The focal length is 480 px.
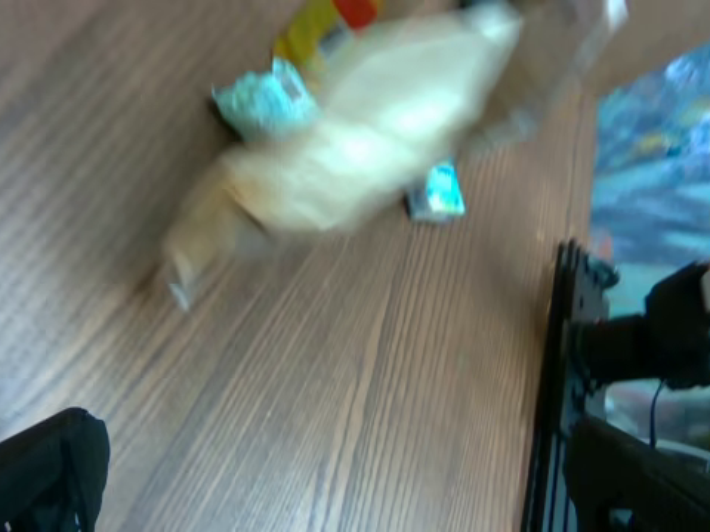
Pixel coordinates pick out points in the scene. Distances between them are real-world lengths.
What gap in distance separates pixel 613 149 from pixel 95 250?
0.941 m

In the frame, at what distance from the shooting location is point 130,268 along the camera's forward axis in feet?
0.863

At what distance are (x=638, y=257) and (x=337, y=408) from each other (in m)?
0.994

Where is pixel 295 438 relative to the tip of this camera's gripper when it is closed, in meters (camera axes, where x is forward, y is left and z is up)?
(0.201, 0.032, -0.073)

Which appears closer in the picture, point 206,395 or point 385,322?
point 206,395

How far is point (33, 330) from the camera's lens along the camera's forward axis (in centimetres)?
22.4

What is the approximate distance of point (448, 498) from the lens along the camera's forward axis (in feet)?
1.184

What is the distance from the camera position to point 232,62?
356 millimetres

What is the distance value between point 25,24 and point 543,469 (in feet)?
1.642

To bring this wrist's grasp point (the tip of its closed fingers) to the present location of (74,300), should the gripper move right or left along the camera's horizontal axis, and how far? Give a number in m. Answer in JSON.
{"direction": "left", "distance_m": 0.139}

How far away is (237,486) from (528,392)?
306 mm

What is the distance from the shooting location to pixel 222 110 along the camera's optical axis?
325 millimetres

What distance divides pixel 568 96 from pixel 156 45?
66.7cm

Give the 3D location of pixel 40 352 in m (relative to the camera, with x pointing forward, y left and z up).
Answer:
(0.224, 0.152, -0.042)

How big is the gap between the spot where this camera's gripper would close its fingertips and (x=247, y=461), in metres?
0.203

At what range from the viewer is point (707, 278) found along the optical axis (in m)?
0.383

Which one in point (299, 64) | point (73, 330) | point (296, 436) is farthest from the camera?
point (299, 64)

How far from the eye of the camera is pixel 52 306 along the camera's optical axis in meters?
0.233

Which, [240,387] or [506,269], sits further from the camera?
[506,269]

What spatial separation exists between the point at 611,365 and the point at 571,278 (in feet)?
0.407

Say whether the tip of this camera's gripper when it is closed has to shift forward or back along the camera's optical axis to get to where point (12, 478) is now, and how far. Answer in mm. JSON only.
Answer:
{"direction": "back", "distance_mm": 26}

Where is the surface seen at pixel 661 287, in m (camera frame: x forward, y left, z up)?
(0.419, -0.261, -0.018)

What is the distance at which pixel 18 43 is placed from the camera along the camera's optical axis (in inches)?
10.22

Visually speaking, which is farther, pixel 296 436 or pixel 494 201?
pixel 494 201

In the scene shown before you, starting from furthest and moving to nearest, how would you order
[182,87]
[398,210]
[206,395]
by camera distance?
[398,210]
[182,87]
[206,395]

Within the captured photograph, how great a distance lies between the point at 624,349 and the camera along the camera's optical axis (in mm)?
437

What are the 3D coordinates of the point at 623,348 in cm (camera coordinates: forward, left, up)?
(43.9, -23.9, -7.3)
